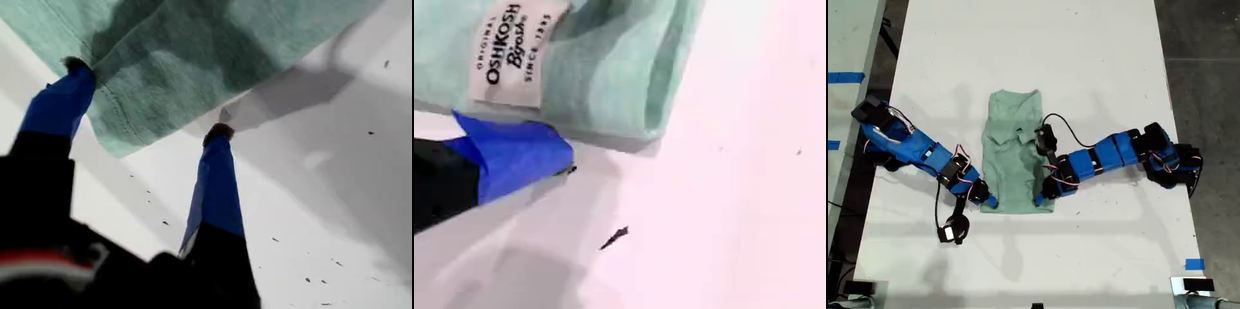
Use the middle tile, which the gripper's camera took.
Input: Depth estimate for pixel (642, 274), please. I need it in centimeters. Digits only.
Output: 10.4
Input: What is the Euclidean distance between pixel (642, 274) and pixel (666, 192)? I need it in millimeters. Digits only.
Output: 19
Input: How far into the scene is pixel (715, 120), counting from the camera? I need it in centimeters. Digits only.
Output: 10.6
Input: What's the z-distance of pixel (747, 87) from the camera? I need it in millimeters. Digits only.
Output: 106
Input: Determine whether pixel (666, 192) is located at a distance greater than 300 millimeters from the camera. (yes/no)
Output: No
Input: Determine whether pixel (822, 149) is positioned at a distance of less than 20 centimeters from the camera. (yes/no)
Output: Yes
